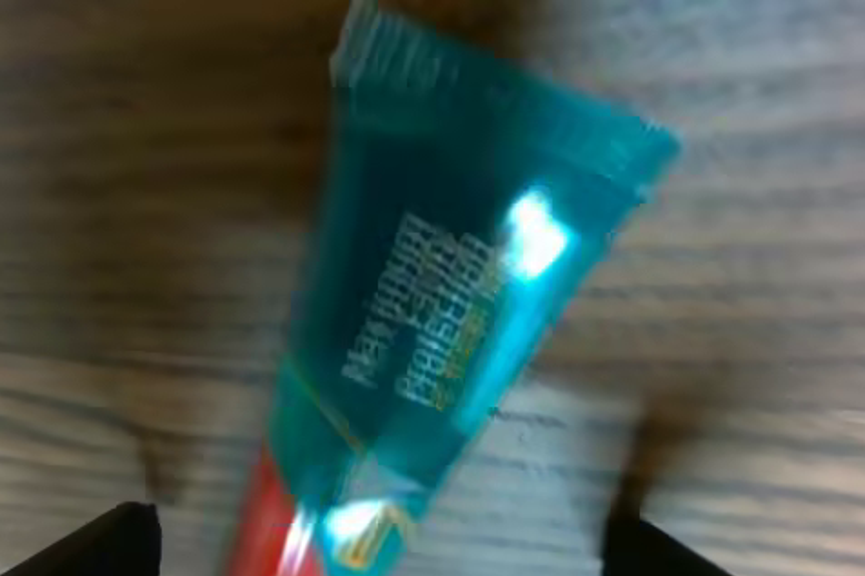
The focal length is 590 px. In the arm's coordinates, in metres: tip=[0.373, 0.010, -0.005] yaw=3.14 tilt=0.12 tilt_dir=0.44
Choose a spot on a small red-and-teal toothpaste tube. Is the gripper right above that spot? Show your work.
Small red-and-teal toothpaste tube: pixel (493, 171)
Where the gripper would land: (374, 537)
Error right in the picture ≈ 0.013 m
Error up in the picture ≈ 0.061 m
Picture right, in the arm's axes = (cos(yaw), sin(yaw)) = (cos(3.14), sin(3.14)) = (-1.000, 0.002)
Picture up, in the arm's axes = (-sin(yaw), cos(yaw)) = (-0.002, -1.000)
Move = error right × picture right + error up × picture up = 0.013 × (-1.000, 0.002) + 0.061 × (-0.002, -1.000) = (-0.013, -0.061) m
Goal = tip + move = (0.373, 0.010) + (-0.013, -0.061) = (0.360, -0.051) m
Length of the move = √((-0.013)² + (-0.061)²) = 0.062 m
Lined up (within 0.02 m)? 0.062 ≥ 0.02, so no
